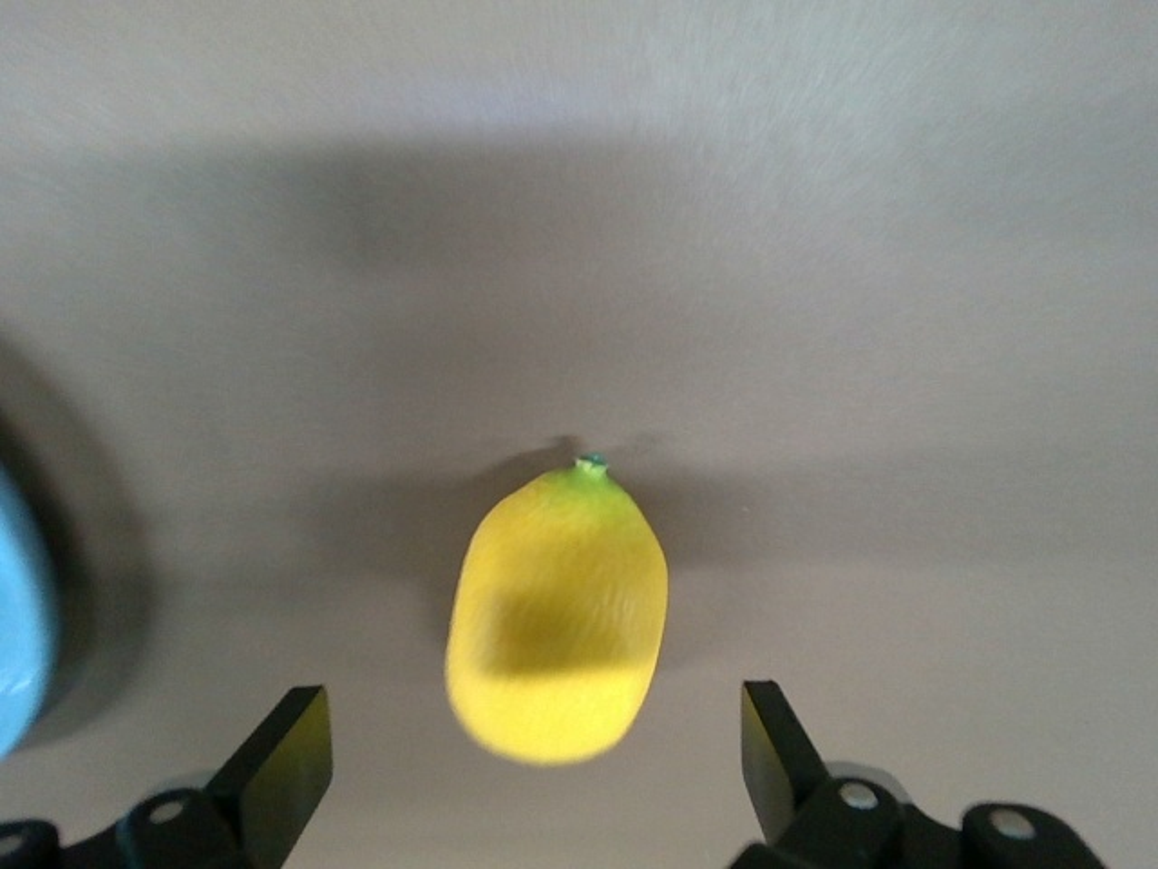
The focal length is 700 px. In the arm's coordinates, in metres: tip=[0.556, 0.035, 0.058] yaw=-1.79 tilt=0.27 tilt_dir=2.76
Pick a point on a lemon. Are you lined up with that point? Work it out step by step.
Lemon: at (561, 601)
Where the gripper would land: (543, 642)
Offset right in the picture ≈ 0.004 m
Offset up in the picture ≈ 0.010 m
Picture right, in the arm's axes = (cos(yaw), sin(yaw)) = (cos(-1.79), sin(-1.79)) = (-0.217, -0.976)
Picture up, in the arm's axes = (-sin(yaw), cos(yaw)) = (0.976, -0.217)
Move = offset right · picture right + offset up · picture up = 0.004 · (-0.217, -0.976) + 0.010 · (0.976, -0.217) = (0.009, -0.006) m
Goal = tip + move = (0.556, 0.035) + (0.009, -0.006) = (0.565, 0.029) m
Length of the move = √(0.009² + (-0.006)²) = 0.011 m
Lined up (within 0.02 m)? 0.011 < 0.02, so yes
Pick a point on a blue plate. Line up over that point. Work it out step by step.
Blue plate: at (29, 629)
Where the gripper would land: (543, 642)
Offset right in the picture ≈ -0.166 m
Offset up in the picture ≈ -0.020 m
Picture right, in the arm's axes = (cos(yaw), sin(yaw)) = (cos(-1.79), sin(-1.79)) = (-0.217, -0.976)
Picture up, in the arm's axes = (-sin(yaw), cos(yaw)) = (0.976, -0.217)
Move = offset right · picture right + offset up · picture up = -0.166 · (-0.217, -0.976) + (-0.020) · (0.976, -0.217) = (0.017, 0.166) m
Goal = tip + move = (0.556, 0.035) + (0.017, 0.166) = (0.573, 0.201) m
Length of the move = √(0.017² + 0.166²) = 0.167 m
Lined up to begin with (within 0.02 m)? 0.167 ≥ 0.02, so no
